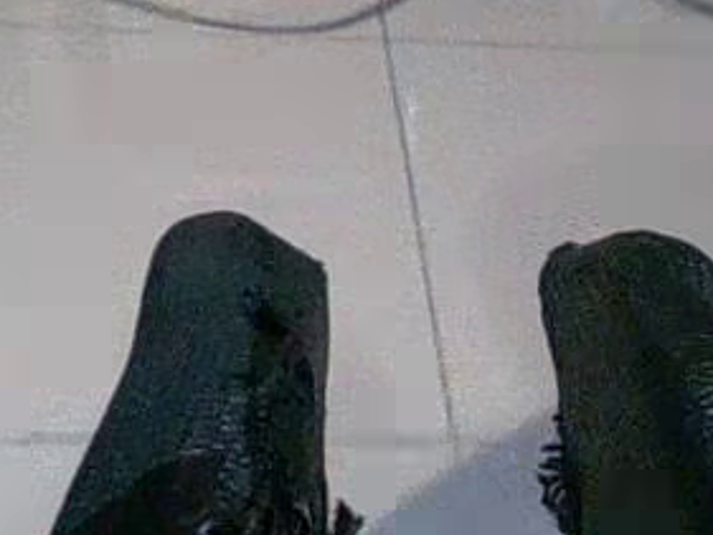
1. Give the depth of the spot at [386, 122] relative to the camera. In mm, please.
1006
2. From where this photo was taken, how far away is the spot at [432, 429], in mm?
751
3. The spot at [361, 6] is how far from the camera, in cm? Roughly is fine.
117
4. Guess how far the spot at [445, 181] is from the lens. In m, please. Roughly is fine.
0.95
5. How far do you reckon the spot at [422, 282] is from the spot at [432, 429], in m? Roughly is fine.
0.14
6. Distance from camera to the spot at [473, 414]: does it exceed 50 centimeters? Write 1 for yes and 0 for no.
1
